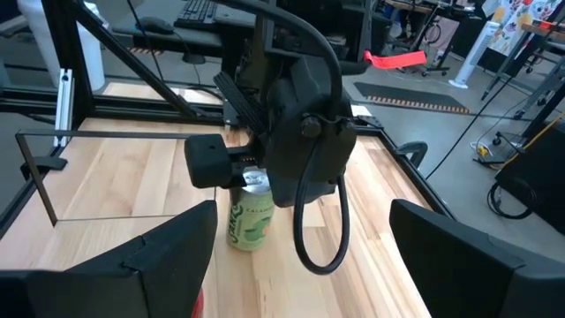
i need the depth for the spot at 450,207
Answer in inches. 77.4 inches
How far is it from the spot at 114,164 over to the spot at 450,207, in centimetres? 209.4 centimetres
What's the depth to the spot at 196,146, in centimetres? 28.9 centimetres
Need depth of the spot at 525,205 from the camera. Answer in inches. 80.2 inches
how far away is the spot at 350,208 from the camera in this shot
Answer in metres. 0.551 metres
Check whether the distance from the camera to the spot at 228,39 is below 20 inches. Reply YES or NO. NO
